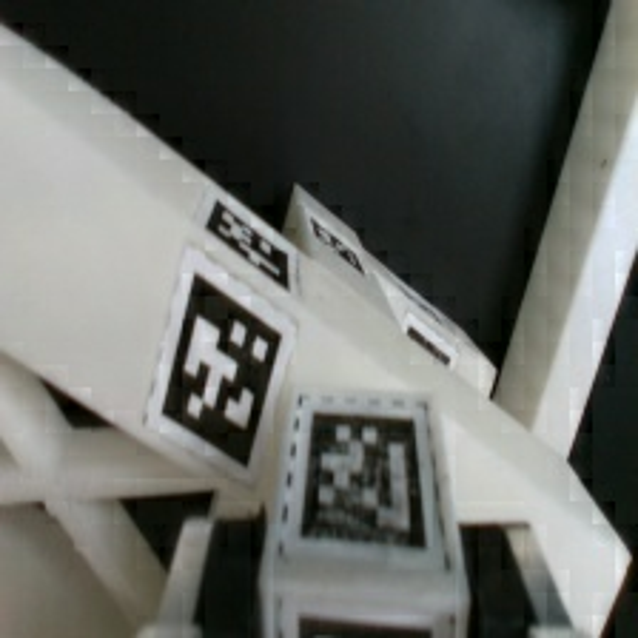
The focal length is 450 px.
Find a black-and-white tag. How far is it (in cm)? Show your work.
Location: (220, 374)
Endpoints: (163, 349), (279, 378)
Apparent size = √((279 - 163)² + (378 - 349)²) = 120 px
True size ≈ 2.7 cm
Depth = focal length · true size / apparent size = 450 · 2.7 / 120 = 10.1 cm
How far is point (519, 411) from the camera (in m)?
0.20
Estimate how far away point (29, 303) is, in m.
0.10
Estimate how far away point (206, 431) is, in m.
0.11
